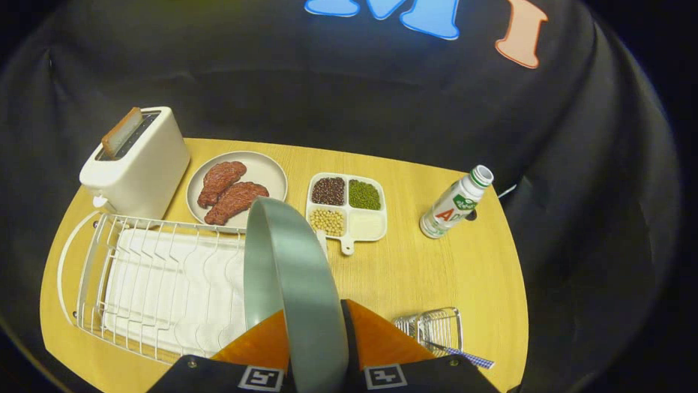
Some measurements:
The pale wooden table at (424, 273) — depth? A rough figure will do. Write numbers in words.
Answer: Forty-three centimetres
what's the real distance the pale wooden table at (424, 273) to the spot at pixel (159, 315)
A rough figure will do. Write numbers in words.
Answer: Forty-eight centimetres
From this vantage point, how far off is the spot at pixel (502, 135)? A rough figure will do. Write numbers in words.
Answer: Sixty-eight centimetres
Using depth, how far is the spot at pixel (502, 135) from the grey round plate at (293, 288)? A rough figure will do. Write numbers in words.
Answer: Eighty-four centimetres
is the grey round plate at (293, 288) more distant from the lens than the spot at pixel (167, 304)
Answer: Nope
